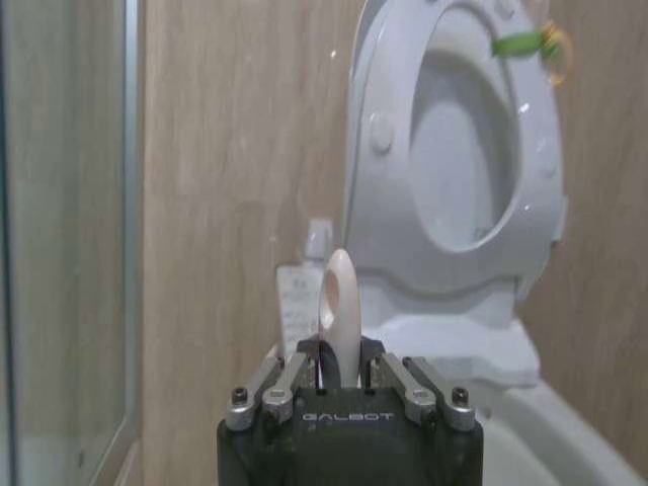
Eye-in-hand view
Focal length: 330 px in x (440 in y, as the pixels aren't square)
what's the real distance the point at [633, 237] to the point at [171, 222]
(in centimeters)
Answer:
Taking depth into account, the point at [633, 237] and the point at [171, 222] are 102.9 centimeters apart.
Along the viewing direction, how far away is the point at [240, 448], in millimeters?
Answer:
Measured from the camera, the point at [240, 448] is 112 millimeters away.
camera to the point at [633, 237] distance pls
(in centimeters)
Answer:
The point at [633, 237] has a depth from the camera of 73.2 centimeters.
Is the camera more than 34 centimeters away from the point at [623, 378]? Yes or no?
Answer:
yes
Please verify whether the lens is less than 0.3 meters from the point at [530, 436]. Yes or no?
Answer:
no
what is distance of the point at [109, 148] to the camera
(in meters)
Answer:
Relative to the camera, the point at [109, 148] sits at a depth of 0.657 meters.
